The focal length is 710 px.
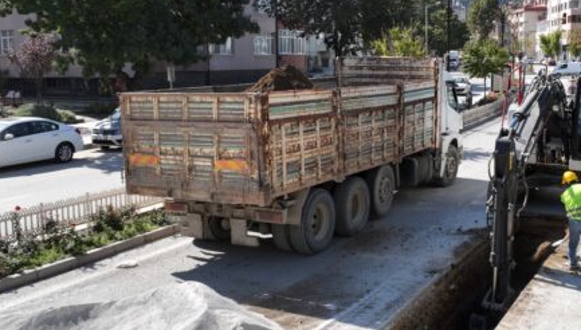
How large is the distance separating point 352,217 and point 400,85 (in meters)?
2.98

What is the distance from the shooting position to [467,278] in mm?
11477

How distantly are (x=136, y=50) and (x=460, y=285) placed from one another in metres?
18.2

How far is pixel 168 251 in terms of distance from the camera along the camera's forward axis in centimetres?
1231

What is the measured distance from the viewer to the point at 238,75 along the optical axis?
46.4 m

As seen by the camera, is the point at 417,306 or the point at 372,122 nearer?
the point at 417,306

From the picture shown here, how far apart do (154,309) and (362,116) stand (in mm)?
5729

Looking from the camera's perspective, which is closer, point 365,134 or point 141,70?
point 365,134

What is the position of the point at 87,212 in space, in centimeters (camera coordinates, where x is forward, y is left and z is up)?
(1305, 359, -84)

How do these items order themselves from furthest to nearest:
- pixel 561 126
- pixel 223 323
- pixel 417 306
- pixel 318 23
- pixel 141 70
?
pixel 318 23 > pixel 141 70 > pixel 561 126 > pixel 417 306 > pixel 223 323

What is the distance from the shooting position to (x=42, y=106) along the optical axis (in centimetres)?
3109

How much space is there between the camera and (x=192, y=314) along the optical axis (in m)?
7.68

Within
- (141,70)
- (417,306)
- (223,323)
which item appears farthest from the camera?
(141,70)

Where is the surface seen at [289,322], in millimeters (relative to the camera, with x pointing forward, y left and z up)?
(8870, 6, -1952)

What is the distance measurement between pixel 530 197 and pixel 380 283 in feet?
20.2

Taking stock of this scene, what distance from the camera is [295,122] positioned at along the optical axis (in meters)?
10.7

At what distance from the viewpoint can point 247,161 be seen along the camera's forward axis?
1023cm

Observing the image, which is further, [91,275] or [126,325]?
[91,275]

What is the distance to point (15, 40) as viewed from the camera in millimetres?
43018

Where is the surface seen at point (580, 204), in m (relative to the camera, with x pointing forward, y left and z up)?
(10.05, -4.26, -0.59)

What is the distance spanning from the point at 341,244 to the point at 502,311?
3.18 meters

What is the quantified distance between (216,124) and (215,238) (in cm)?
291

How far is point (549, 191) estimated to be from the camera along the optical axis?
14485mm
